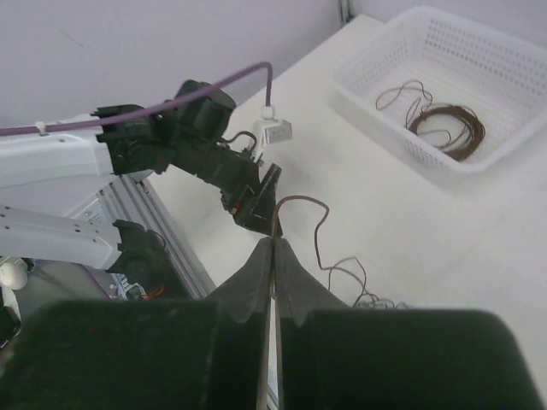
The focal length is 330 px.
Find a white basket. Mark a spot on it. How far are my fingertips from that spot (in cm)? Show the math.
Where the fingertips would meet: pixel (271, 248), depth: about 14.9 cm
White basket: pixel (473, 66), depth: about 63.9 cm
Ahead = object depth - fingertip depth = 63.9 - 14.9 = 49.0 cm
Right of the fingertips: about 38.7 cm
Down from the fingertips: about -29.5 cm
Straight-line distance = sqrt(ahead^2 + right^2 + down^2) = sqrt(49.0^2 + 38.7^2 + (-29.5)^2) = 69.1 cm
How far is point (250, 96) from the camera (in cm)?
83.4
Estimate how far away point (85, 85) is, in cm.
65.3
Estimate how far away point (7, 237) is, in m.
0.409
